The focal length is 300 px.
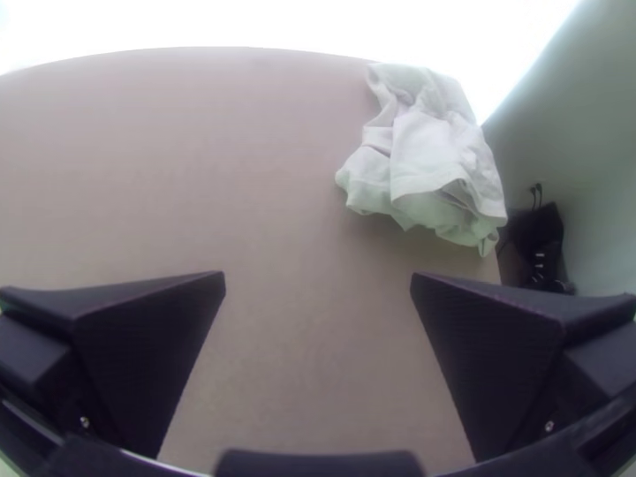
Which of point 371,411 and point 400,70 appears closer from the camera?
point 371,411

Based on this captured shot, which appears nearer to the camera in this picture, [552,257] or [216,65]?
[216,65]

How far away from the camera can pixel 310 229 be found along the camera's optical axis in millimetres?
313

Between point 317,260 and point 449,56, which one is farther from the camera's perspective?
point 449,56

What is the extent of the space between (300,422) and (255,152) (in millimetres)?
290

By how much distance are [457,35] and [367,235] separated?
1.728 ft

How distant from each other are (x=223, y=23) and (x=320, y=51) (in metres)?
0.19

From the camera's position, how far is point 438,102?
1.190ft

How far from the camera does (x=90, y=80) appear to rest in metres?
0.33

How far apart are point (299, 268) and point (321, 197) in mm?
84

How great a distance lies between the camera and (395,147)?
0.29 meters

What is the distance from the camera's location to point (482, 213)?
28.3cm

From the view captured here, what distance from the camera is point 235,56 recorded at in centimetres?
38.5

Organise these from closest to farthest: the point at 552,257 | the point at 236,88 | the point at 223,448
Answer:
the point at 223,448
the point at 236,88
the point at 552,257

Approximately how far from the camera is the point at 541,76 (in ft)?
1.80

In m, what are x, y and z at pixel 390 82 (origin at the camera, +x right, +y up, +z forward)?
(0.103, 0.217, 0.377)

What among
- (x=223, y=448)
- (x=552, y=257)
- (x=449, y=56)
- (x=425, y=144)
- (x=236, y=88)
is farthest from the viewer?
(x=552, y=257)

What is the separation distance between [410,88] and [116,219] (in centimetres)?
40.9

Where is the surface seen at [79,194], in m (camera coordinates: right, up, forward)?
(-0.282, 0.042, 0.276)

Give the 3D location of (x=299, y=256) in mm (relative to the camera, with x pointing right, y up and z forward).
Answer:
(-18, -18, 301)

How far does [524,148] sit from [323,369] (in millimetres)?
1108

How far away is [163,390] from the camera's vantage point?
2.70 inches

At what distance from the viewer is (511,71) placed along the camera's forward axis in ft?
1.83
